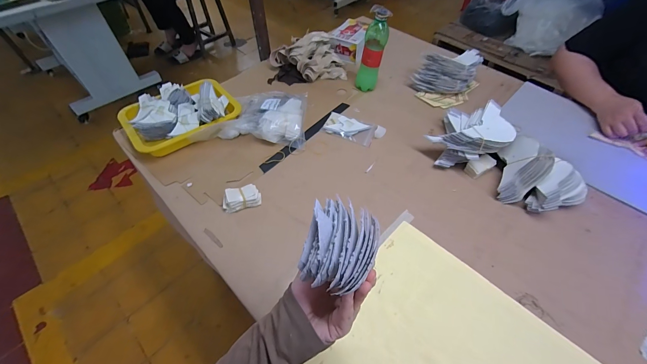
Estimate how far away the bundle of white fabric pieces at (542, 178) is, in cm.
55.7
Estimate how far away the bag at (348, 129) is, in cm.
70.2
